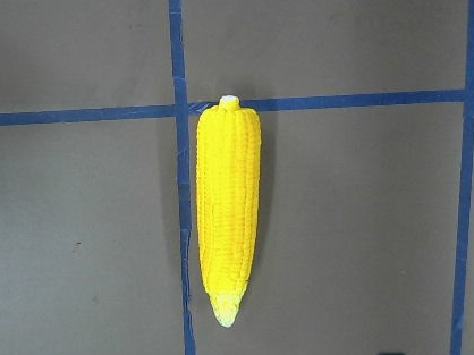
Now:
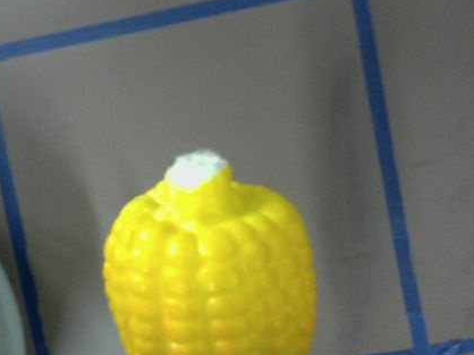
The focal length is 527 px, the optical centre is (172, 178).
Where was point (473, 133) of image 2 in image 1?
out of view
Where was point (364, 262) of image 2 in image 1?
[146, 31]
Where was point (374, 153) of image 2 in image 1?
out of view
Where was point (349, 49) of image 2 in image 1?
out of view
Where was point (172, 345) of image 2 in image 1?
moved
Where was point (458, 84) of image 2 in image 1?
out of view
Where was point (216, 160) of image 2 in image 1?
moved
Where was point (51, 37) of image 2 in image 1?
out of view
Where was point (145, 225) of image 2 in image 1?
moved
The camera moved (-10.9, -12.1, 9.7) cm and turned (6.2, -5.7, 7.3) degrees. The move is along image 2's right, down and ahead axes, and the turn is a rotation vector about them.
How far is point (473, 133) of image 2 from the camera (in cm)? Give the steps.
Same point in image 1: out of view, so can't triangulate
Estimated depth ≈ 31.3 cm
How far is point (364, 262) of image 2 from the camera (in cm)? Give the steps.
Same point in image 1: (146, 31)
Lens distortion: small
With the camera's turn undone = (146, 31) rotated by (-6.2, 5.7, -7.3) degrees = (184, 92)
Shift in x = 184 − 364 = -180 px
Pixels from centre = 184 − 172 = 12 px
Depth = (focal length × move right − pixels from centre × move ahead) / shift = (527 × (-10.9) − 12 × 9.7) / (-180) = (-5744.3 − 116.4) / (-180) = -5860.7 / (-180) = 32.6 cm
